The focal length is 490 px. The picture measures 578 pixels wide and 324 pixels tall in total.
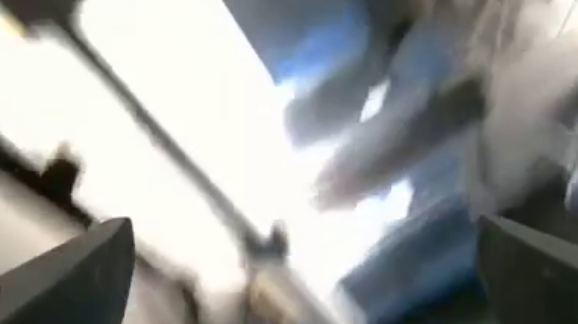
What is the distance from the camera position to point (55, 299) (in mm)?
73

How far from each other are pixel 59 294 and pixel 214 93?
885 mm

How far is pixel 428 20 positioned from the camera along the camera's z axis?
100.7 centimetres

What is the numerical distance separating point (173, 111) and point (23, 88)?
260 millimetres

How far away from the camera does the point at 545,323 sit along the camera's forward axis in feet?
0.287

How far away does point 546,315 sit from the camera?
0.087 m

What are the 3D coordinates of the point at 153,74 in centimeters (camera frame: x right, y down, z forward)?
(-24.5, -15.8, 88.0)

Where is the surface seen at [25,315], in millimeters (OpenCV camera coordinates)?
(-36, 21, 65)

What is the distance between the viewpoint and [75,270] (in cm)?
7.9

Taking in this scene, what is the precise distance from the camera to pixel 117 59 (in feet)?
2.761

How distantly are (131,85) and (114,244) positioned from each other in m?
0.833

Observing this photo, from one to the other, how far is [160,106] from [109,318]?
2.811 ft

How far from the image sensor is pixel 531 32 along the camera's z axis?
1091mm

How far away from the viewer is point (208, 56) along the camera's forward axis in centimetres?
90.0

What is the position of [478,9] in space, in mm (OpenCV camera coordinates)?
(387, -313, 1023)

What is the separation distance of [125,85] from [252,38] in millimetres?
247

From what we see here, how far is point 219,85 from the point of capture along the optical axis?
0.936 meters
